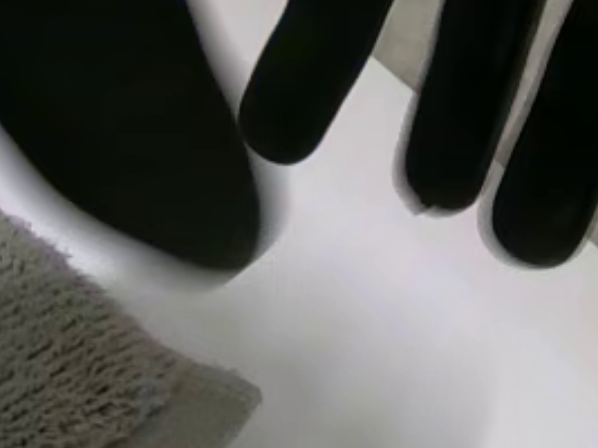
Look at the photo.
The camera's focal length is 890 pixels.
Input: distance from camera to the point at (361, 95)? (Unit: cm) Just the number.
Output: 46
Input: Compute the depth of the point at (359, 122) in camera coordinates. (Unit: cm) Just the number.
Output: 42
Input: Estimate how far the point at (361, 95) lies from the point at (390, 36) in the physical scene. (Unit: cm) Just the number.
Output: 7
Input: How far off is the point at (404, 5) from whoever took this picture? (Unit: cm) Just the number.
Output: 51
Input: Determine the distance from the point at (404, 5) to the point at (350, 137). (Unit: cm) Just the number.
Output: 14
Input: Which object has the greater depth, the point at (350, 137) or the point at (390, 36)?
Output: point at (390, 36)
